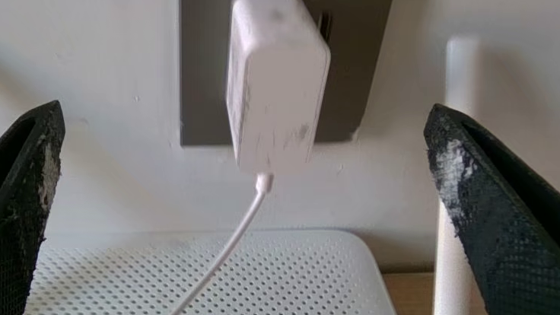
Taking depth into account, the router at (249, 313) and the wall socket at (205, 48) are fourteen centimetres apart.
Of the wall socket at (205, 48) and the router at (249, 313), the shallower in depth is the wall socket.
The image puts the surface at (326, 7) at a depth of twenty-one centimetres.
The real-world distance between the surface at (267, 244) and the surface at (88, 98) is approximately fourteen centimetres.
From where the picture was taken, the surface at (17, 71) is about twenty-one centimetres away.
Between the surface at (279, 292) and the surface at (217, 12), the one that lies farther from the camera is the surface at (279, 292).
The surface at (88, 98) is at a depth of twenty-three centimetres.
